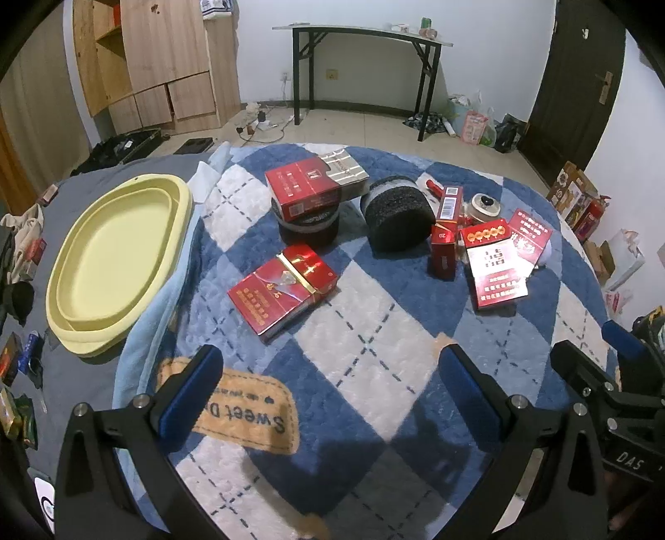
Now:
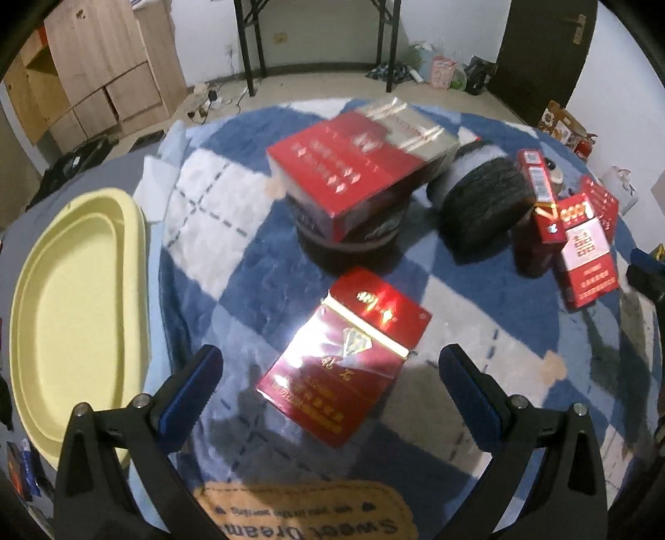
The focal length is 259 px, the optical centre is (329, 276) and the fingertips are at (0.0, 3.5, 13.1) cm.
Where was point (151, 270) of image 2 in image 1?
[190, 228]
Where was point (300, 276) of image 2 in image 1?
[274, 247]
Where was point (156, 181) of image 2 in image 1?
[204, 179]
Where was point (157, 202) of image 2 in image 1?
[202, 191]
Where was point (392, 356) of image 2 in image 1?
[306, 291]
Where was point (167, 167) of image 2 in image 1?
[213, 171]
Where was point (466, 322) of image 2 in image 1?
[370, 293]
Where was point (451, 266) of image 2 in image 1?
[369, 258]
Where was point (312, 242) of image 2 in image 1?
[281, 227]
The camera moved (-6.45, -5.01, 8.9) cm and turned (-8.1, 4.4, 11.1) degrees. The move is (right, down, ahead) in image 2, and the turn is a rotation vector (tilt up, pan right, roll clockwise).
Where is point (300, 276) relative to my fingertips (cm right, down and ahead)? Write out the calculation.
Match in image 1: (274, 247)
Lens distortion: small
With the camera's turn undone = (274, 247) rotated by (8.1, -4.4, -11.1) degrees = (243, 222)
Parallax in x = 243 - 300 = -57 px
Pixels from centre = 243 - 329 = -86 px
Depth = (focal length · move right - pixels from centre · move ahead) / parallax = (259 · (-6.45) - (-86) · 8.9) / (-57) = (-1670.55 - (-765.4)) / (-57) = -905.15 / (-57) = 15.9 cm
Right of the camera = (x - centre x) · depth / focal length = (300 - 329) · 15.9 / 259 = -1.8 cm
Down from the camera = (y - centre y) · depth / focal length = (276 - 276) · 15.9 / 259 = 0.0 cm
From the fingertips = (right, down, depth) - fingertips = (-1.8, 0.0, 15.9) - (0.0, 3.5, 13.1) = (-1.8, -3.5, 2.8) cm
Is that point where the fingertips would close? no
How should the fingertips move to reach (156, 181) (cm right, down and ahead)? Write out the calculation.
Match in image 1: (204, 179)
Lens distortion: too large to triangulate
Depth by eye ≈ 17.2 cm
Right of the camera ≈ -14.7 cm
Down from the camera ≈ -8.1 cm
From the fingertips = (right, down, depth) - fingertips = (-14.7, -8.1, 17.2) - (0.0, 3.5, 13.1) = (-14.7, -11.6, 4.1) cm
Is that point where the fingertips would close? no
